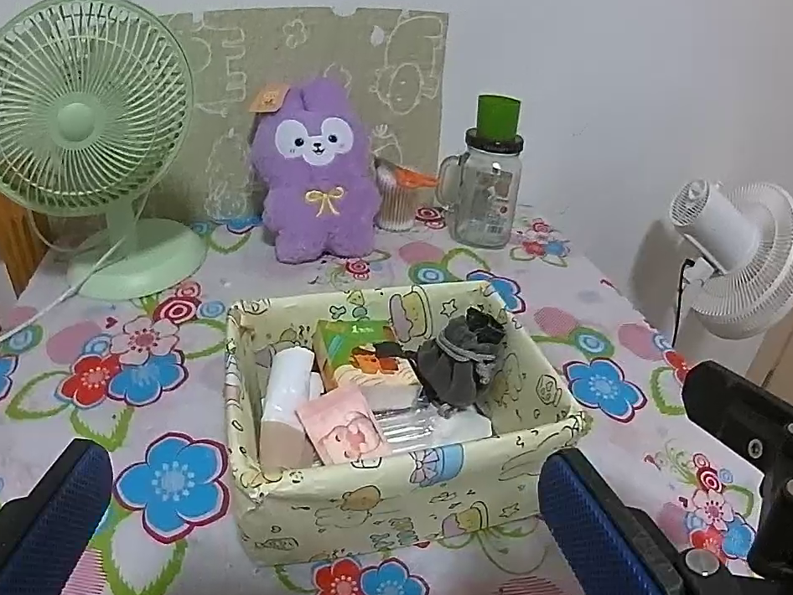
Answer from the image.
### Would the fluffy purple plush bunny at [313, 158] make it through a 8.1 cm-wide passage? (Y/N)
N

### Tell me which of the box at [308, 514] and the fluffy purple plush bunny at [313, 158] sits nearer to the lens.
box

